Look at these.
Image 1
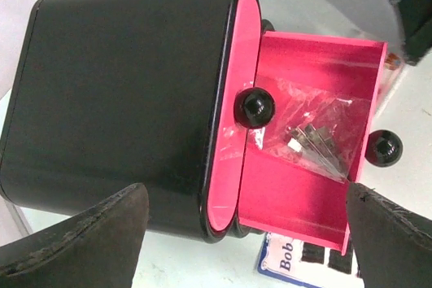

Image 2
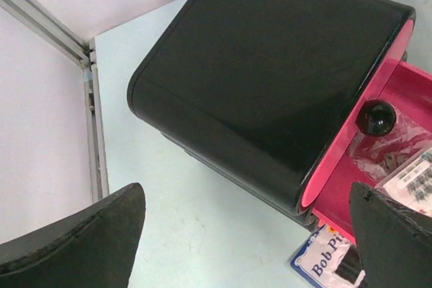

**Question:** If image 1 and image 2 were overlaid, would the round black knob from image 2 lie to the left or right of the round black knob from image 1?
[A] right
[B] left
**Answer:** [A]

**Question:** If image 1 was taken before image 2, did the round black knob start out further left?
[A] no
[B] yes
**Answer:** [B]

